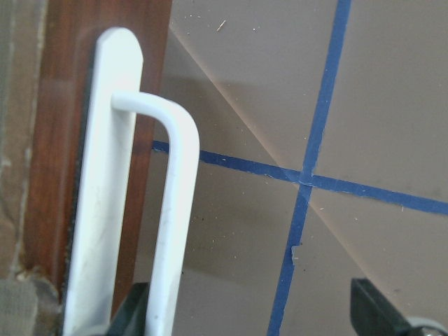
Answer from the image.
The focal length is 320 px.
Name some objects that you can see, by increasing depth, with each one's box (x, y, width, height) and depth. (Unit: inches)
1. brown wooden board: [22, 0, 149, 302]; 4.1 in
2. white door handle: [63, 28, 136, 308]; 4.6 in
3. blue tape: [153, 141, 295, 74]; 9.3 in
4. blue tape: [267, 0, 84, 336]; 9.5 in

